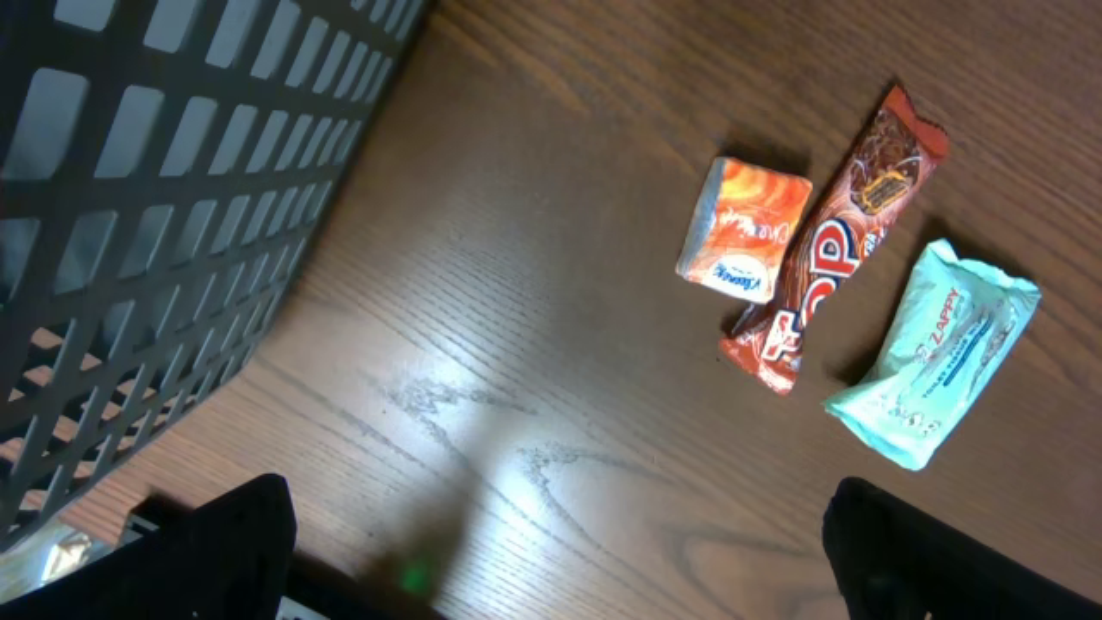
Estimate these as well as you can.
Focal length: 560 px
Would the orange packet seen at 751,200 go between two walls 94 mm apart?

Yes

